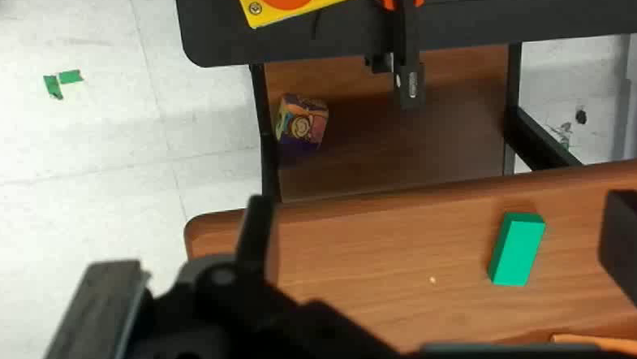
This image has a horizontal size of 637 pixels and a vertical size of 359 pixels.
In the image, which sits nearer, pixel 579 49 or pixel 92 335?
pixel 92 335

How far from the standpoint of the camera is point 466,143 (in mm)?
1199

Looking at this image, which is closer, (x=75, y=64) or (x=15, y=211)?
(x=75, y=64)

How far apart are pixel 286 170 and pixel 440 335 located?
2.312 ft

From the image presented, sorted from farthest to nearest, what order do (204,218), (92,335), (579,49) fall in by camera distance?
(579,49)
(204,218)
(92,335)

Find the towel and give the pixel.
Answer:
(604, 343)

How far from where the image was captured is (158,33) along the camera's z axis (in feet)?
3.729

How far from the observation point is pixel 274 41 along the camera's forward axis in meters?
0.437

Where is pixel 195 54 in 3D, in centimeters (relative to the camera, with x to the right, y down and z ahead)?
(-9.0, -9.2, 43.7)

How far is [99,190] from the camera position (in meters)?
1.285

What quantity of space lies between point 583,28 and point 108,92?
0.965m

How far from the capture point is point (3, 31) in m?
1.110

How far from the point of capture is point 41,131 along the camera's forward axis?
1.208m

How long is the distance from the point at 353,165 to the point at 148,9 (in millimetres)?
493

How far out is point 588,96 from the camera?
1293mm

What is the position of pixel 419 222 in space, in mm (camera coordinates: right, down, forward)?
(80, 33, 470)

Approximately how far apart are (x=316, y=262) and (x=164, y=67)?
2.645 ft

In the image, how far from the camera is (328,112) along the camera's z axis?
1155 mm
